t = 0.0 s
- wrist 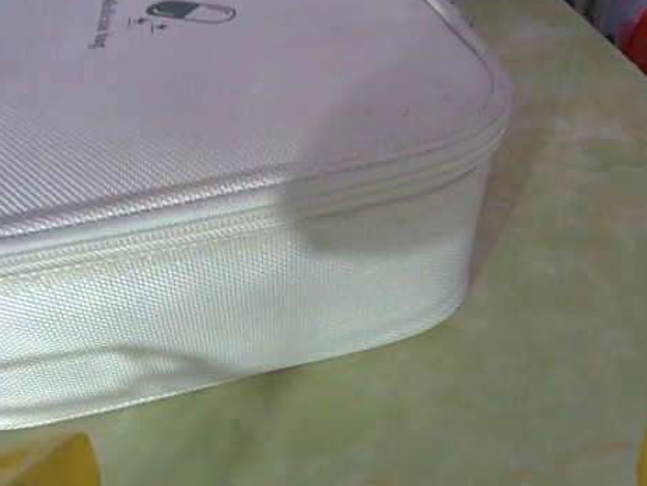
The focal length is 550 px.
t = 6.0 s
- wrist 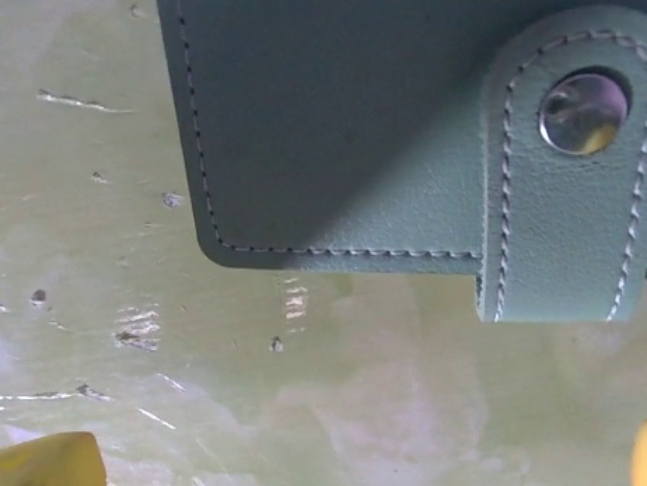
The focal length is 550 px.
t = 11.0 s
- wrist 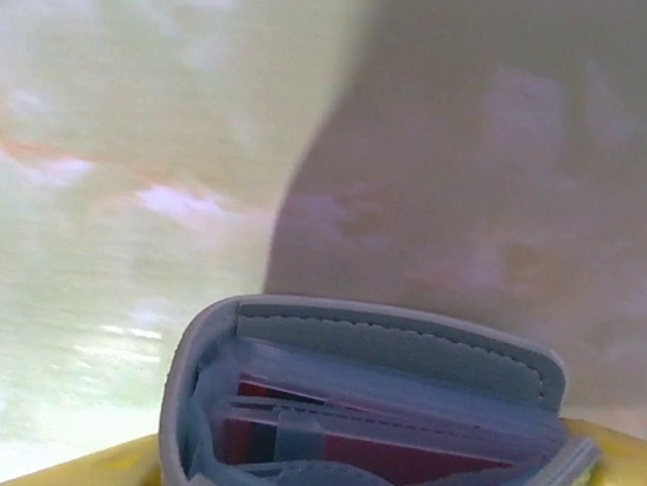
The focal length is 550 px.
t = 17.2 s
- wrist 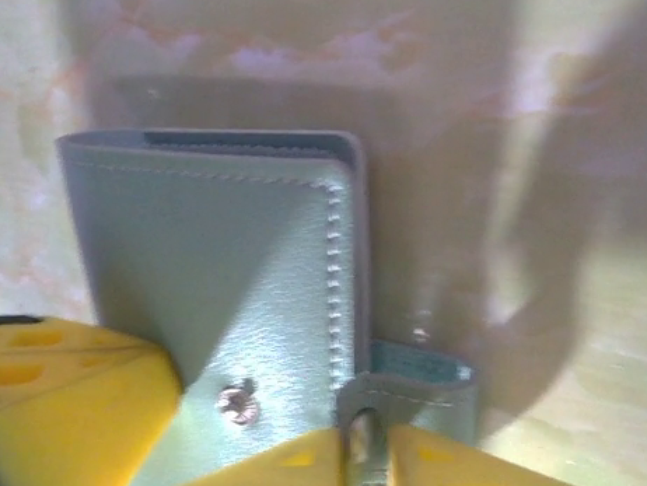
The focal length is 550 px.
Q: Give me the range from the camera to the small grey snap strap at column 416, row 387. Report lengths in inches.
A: 3.7 in.
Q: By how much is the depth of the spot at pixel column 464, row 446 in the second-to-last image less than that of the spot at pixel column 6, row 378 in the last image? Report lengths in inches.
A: 1.1 in.
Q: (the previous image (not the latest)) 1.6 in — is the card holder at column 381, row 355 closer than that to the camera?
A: Nope.
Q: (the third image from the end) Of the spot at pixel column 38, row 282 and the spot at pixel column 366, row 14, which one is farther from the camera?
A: The spot at pixel column 38, row 282.
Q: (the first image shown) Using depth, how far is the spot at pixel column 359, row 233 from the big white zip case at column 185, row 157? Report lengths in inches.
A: 2.1 in.
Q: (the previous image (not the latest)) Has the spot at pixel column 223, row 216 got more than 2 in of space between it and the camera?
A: Yep.
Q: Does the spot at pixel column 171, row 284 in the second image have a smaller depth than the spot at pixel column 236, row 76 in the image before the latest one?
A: Nope.
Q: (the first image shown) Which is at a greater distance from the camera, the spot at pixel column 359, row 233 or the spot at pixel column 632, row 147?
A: The spot at pixel column 632, row 147.
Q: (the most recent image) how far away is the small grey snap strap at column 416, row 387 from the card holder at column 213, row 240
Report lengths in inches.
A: 1.8 in.
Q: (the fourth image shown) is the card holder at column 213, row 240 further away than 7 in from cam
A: Nope.
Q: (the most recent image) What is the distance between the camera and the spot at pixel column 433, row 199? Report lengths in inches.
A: 3.8 in.
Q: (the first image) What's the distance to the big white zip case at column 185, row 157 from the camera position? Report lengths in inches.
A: 6.0 in.
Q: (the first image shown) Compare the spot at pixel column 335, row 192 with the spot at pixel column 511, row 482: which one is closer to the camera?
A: The spot at pixel column 335, row 192.
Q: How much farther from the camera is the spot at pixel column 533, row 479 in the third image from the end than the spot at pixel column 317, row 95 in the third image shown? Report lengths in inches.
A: 0.9 in.
